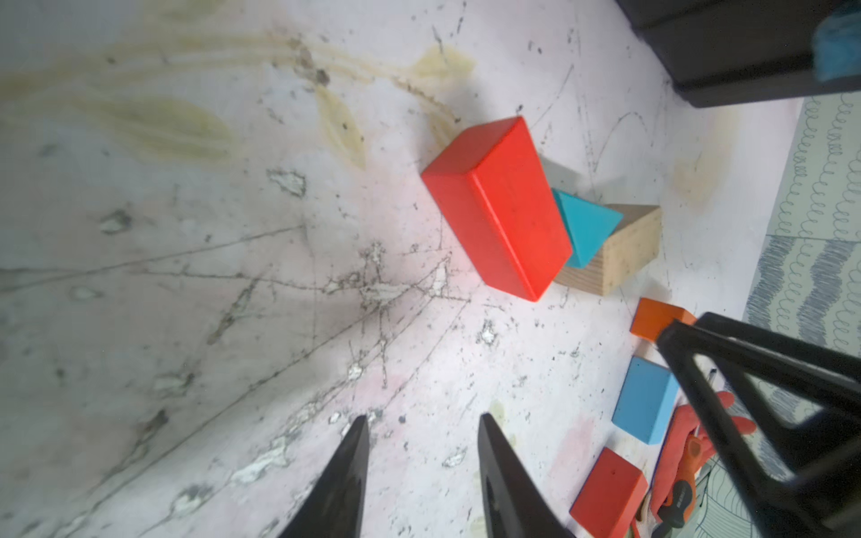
In the gripper frame, how far must I translate up or down so I'm aligned with the red block at (485, 182)?
Answer: up by 2.6 inches
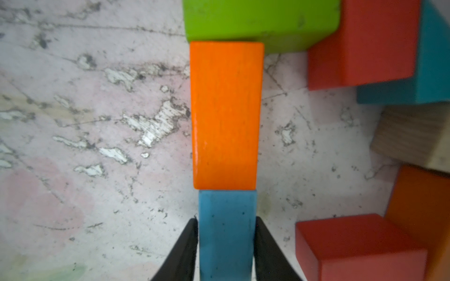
In the gripper frame, how far must I translate up or down so I'm aligned with the green block at (289, 24)?
Answer: up by 3.8 inches
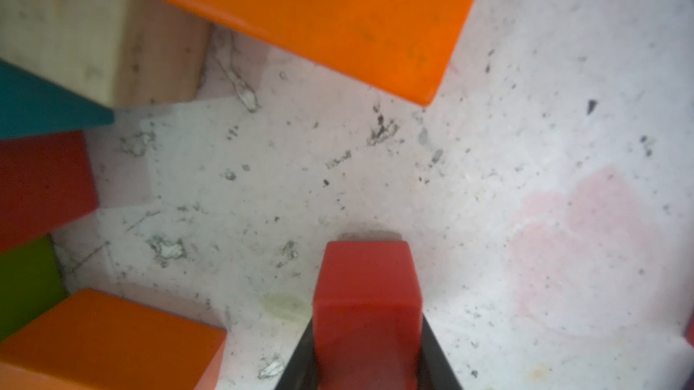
In the gripper frame, how far must I translate up or down so I'm aligned with the plain-wood block at (80, 24)?
Answer: up by 3.5 inches
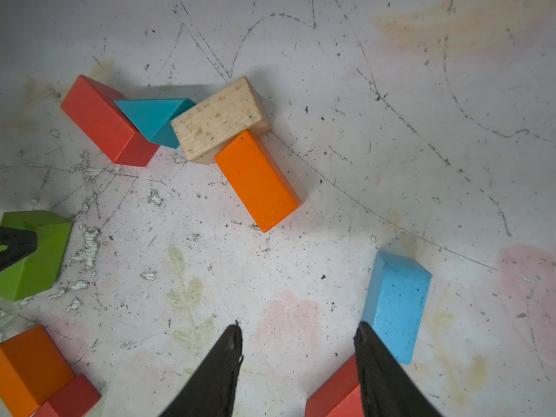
In the gripper frame, how far must I translate up or down so I'm aligned with the teal triangle?
Answer: up by 2.7 inches
